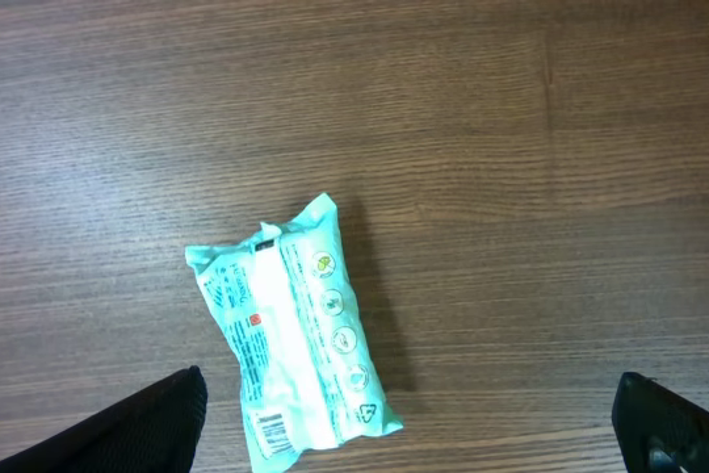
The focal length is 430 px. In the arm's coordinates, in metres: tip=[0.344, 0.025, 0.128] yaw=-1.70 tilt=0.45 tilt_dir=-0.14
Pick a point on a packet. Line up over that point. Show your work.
Packet: pixel (296, 334)
Where the gripper would land: (408, 303)
Error right in the image ≈ -0.054 m
Error up in the image ≈ -0.012 m
Image right, in the arm's axes = (cos(yaw), sin(yaw)) = (cos(-1.70), sin(-1.70)) = (-0.129, -0.992)
Image up, in the arm's axes = (-sin(yaw), cos(yaw)) = (0.992, -0.129)
Move = error right * image right + error up * image up = -0.054 * (-0.129, -0.992) + (-0.012) * (0.992, -0.129) = (-0.005, 0.055) m
Target = tip + move = (0.344, 0.025) + (-0.005, 0.055) = (0.339, 0.080) m
Distance to move = sqrt((-0.005)^2 + 0.055^2) = 0.055 m
Lined up before moving (within 0.02 m)? 0.055 >= 0.02, so no
